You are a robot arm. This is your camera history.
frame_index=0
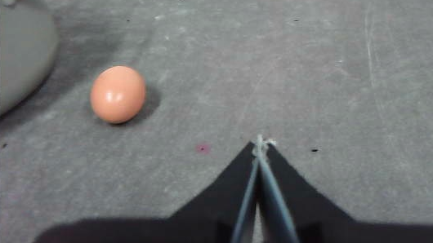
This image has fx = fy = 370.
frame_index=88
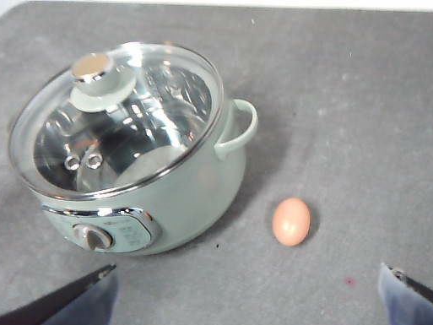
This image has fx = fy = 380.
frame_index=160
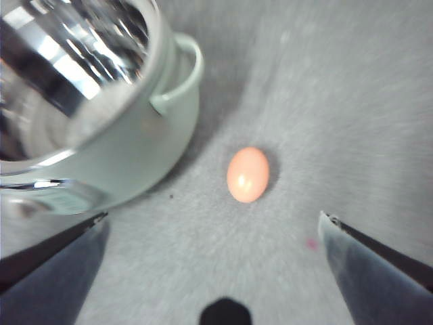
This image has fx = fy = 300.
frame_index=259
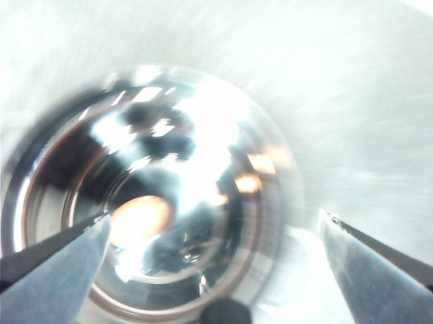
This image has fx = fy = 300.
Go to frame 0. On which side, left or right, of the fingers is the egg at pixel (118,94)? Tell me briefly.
I'm going with left.
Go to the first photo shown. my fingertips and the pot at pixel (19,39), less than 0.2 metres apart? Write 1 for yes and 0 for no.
0
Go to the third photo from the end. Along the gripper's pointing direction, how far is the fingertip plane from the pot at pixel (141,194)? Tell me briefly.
It's 0.223 metres.
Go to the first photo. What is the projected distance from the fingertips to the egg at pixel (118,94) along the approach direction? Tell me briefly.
0.161 metres in the pointing direction.
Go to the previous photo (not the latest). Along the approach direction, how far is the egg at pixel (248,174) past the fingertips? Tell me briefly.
0.161 metres from the fingertips.
